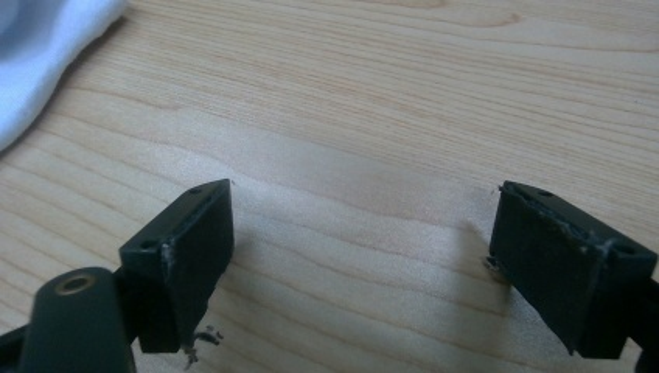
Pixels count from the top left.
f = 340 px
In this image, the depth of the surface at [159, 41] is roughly 5.8in.
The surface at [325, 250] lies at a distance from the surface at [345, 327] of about 0.9in.
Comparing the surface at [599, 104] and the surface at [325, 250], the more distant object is the surface at [599, 104].
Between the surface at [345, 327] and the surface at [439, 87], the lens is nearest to the surface at [345, 327].
